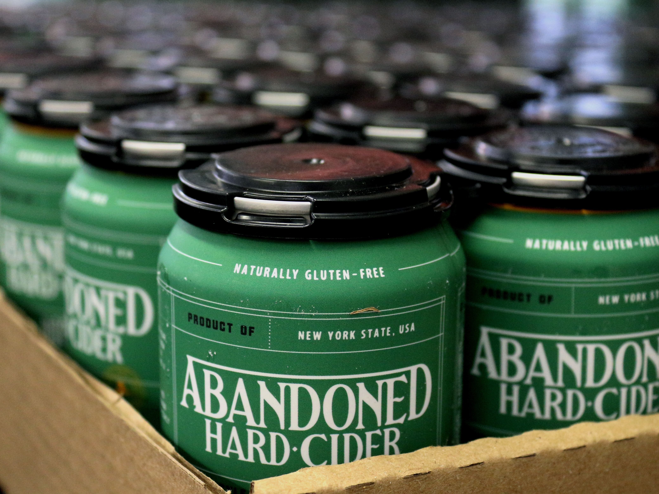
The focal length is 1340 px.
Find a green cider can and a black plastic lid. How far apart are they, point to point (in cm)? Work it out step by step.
Green cider can: at (309, 310), depth ≈ 28.0 cm
Black plastic lid: at (311, 193), depth ≈ 28.7 cm
Gap across the image ≈ 2.5 cm
Depth gap = 28.7 − 28.0 = 0.7 cm
Total distance = √(gap across the image² + depth gap²) = √(2.5² + 0.7²) = 2.6 cm
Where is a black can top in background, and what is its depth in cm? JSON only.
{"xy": [565, 168], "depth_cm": 31.3}
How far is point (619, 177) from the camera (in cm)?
31.2
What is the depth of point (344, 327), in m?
0.281
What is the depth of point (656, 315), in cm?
31.6
